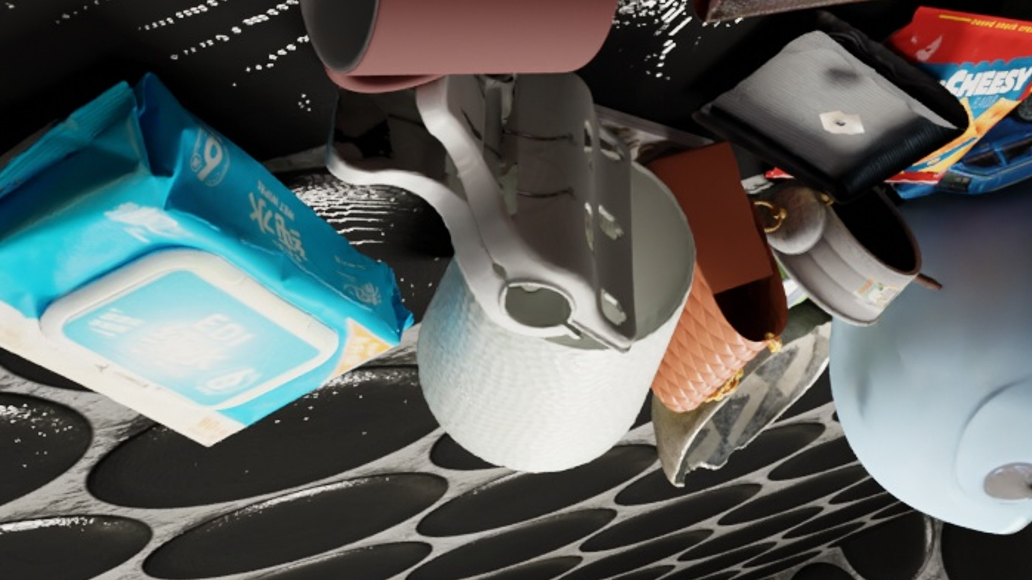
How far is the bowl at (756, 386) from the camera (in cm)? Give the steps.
Endpoints: (657, 451), (830, 337)
True size ≈ 15.6 cm
Size in pixels = √((830 − 657)² + (451 − 337)²) = 207 px
Focal length ≈ 1360 px
Depth = focal length × true size / size in pixels = 1360 × 15.6 / 207 = 102.5 cm
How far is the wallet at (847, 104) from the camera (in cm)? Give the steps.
Endpoints: (695, 116), (967, 126)
True size ≈ 13.5 cm
Size in pixels = √((967 − 695)² + (126 − 116)²) = 272 px
Depth = focal length × true size / size in pixels = 1360 × 13.5 / 272 = 67.5 cm
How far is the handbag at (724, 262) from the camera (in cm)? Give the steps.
Endpoints: (712, 143), (714, 399)
True size ≈ 14.4 cm
Size in pixels = √((714 − 712)² + (399 − 143)²) = 256 px
Depth = focal length × true size / size in pixels = 1360 × 14.4 / 256 = 76.5 cm
